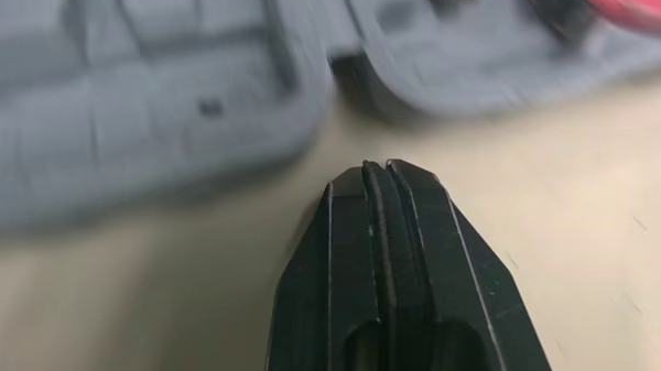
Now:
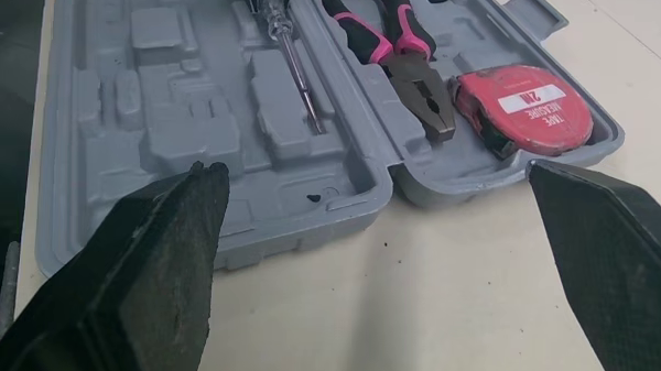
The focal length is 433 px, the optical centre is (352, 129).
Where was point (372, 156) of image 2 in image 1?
[301, 34]
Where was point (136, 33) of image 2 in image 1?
out of view
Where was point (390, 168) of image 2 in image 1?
[337, 56]
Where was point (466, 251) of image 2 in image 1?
[472, 213]
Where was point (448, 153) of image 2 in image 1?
[467, 29]
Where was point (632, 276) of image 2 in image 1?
on the gripper
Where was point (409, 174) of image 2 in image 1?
[371, 67]
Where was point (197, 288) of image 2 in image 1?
on the gripper
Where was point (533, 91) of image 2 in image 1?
out of view
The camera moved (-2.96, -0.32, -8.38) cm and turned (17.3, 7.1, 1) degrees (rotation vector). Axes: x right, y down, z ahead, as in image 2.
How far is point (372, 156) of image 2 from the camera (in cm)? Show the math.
Match in image 1: (301, 34)
Lens distortion: small
Corrected for the turn = (301, 34) rotated by (-17.3, -7.1, -1) degrees = (246, 167)
Parallax in x = 246 - 372 = -126 px
Pixels from centre = 246 - 352 = -106 px
Depth = (focal length · move right - pixels from centre · move ahead) / parallax = (433 · (-2.96) - (-106) · (-8.38)) / (-126) = (-1281.68 - 888.28) / (-126) = -2169.96 / (-126) = 17.2 cm
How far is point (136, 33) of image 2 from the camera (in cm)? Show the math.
Match in image 1: out of view, so can't triangulate
Estimated depth ≈ 20.1 cm
